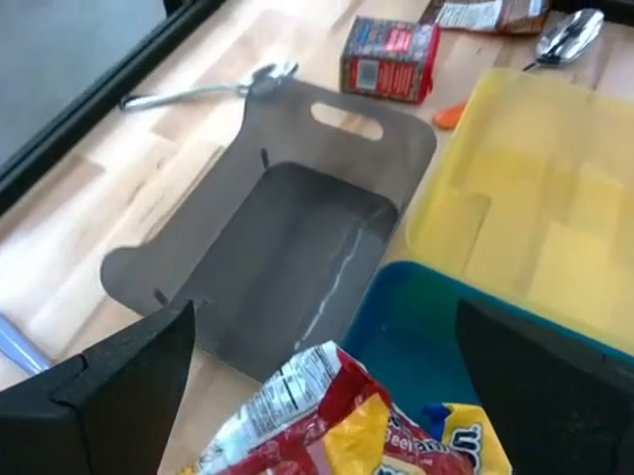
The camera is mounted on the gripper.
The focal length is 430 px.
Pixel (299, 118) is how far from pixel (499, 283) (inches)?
Approximately 7.5 in.

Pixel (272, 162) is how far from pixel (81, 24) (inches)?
Approximately 84.6 in.

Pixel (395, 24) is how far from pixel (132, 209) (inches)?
Approximately 11.6 in.

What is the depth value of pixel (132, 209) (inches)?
13.9 in or so.

